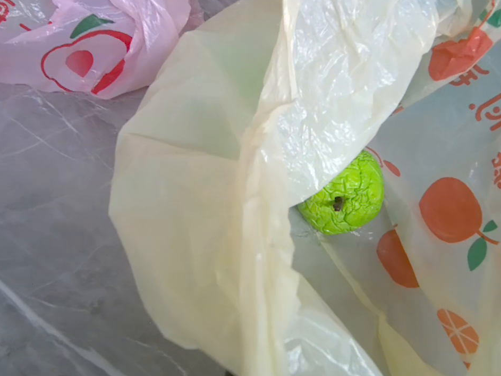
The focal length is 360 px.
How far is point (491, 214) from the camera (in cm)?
20.8
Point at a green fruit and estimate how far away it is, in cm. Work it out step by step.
Position in the image: (347, 202)
Edge pixels: (316, 228), (381, 173)
Size in the image = √((381 − 316)² + (228 − 173)²) = 85 px
Actual size ≈ 5.6 cm
Depth = focal length × actual size ÷ size in the image = 360 × 5.6 ÷ 85 = 23.7 cm
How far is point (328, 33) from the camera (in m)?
0.126
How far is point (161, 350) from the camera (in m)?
0.215
